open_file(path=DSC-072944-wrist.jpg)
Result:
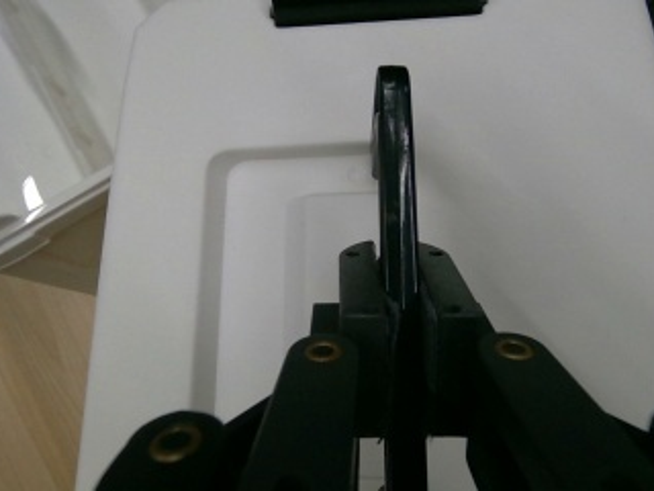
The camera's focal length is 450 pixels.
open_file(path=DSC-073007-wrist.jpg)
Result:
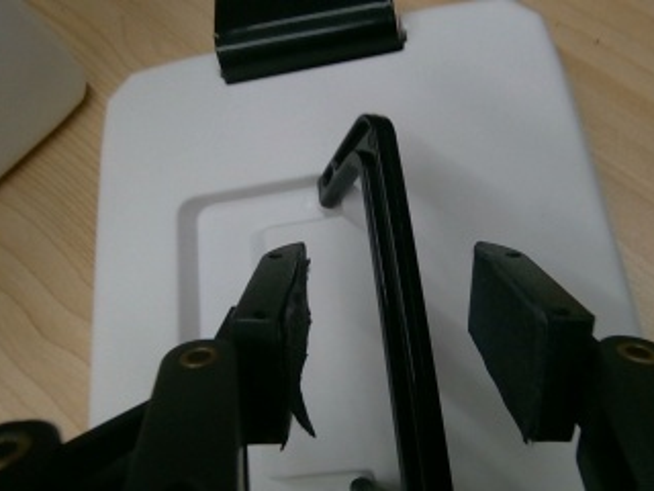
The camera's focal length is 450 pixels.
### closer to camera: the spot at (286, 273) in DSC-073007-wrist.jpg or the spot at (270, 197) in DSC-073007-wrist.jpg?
Between the spot at (286, 273) in DSC-073007-wrist.jpg and the spot at (270, 197) in DSC-073007-wrist.jpg, the one that comes first in depth is the spot at (286, 273) in DSC-073007-wrist.jpg.

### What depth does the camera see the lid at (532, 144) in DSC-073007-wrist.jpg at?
The range from the camera to the lid at (532, 144) in DSC-073007-wrist.jpg is 141 mm.

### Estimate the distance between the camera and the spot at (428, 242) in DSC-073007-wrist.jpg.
Looking through the camera, the spot at (428, 242) in DSC-073007-wrist.jpg is about 142 mm away.

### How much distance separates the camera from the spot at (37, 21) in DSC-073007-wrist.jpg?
Measured from the camera, the spot at (37, 21) in DSC-073007-wrist.jpg is 181 mm away.

